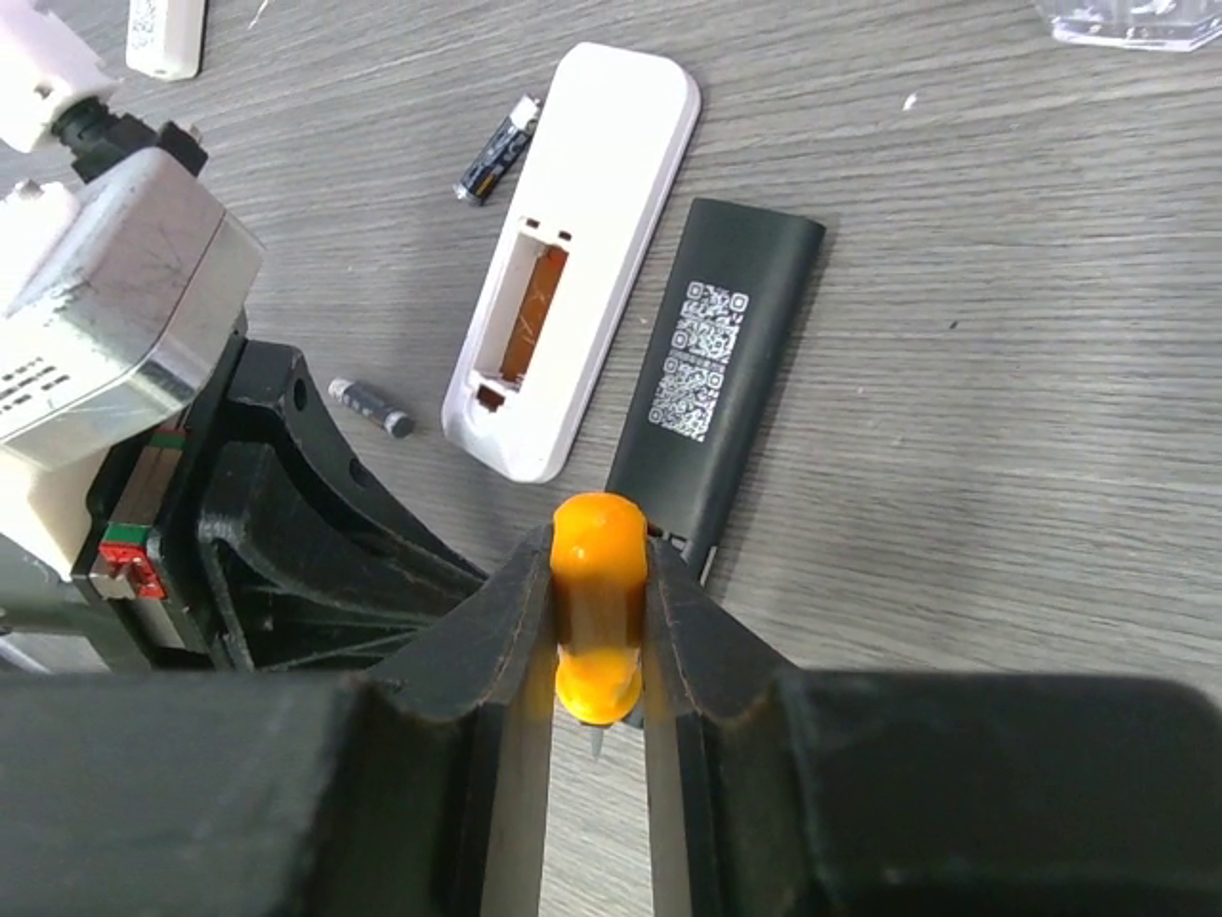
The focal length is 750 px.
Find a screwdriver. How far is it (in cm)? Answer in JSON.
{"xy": [600, 568], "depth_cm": 11.7}
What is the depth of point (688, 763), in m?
0.049
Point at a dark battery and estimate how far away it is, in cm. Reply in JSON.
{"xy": [503, 151], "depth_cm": 25.1}
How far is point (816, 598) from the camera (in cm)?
19.9
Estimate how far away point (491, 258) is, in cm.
26.3
